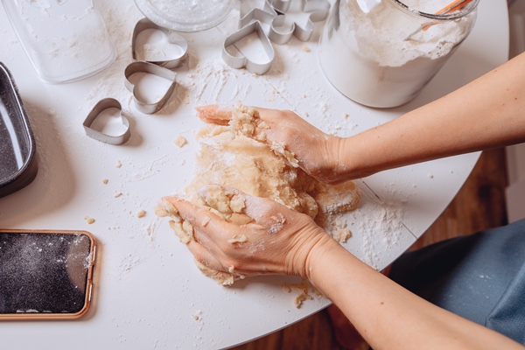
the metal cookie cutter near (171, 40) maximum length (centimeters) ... 6
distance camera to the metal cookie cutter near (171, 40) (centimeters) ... 63
